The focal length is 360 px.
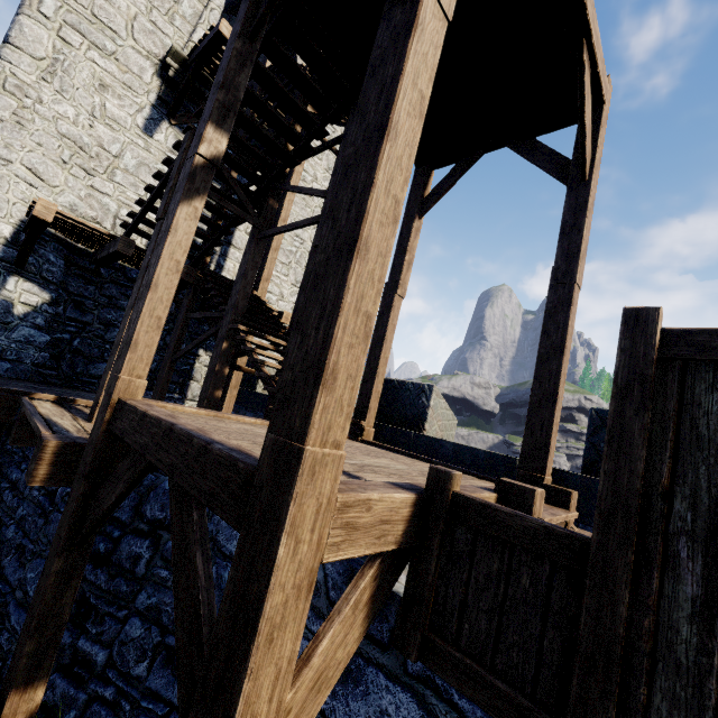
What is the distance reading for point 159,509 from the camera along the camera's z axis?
163 inches

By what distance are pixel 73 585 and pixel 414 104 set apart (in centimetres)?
489

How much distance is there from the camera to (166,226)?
397 cm

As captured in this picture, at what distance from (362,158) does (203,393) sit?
235 inches

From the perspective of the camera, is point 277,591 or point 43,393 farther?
point 43,393

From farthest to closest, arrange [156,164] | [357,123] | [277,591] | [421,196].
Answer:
1. [156,164]
2. [421,196]
3. [357,123]
4. [277,591]

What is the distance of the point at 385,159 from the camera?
5.95 ft

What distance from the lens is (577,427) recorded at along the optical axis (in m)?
77.7

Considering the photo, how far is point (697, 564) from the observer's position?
5.05 ft

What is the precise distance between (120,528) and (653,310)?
5.37 m

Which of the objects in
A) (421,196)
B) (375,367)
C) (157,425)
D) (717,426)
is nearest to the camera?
(717,426)

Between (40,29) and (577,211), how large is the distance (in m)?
12.0

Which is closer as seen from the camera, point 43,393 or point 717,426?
point 717,426

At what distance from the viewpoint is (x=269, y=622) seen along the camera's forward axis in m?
1.49

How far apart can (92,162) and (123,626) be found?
10.3 m

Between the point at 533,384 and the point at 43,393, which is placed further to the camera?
the point at 43,393

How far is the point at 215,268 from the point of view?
11477 mm

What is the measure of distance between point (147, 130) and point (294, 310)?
6854 millimetres

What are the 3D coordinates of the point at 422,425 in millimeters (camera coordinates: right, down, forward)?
(1219, 1284, 6906)

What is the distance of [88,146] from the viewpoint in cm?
884

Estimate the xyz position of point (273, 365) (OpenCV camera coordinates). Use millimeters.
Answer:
(-1457, 105, 6094)

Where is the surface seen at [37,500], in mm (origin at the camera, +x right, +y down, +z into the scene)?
(-4400, 1943, 4914)

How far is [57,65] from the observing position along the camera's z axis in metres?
8.34
